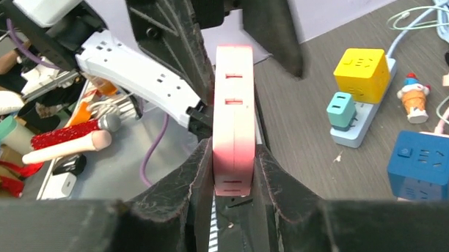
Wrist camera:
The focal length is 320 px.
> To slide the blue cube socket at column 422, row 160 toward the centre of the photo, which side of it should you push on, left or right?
right
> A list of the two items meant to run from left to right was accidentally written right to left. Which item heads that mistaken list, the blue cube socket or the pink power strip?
the blue cube socket
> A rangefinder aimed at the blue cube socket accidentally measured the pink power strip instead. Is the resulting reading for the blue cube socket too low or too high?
too low
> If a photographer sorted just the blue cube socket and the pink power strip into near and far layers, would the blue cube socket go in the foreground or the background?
the background
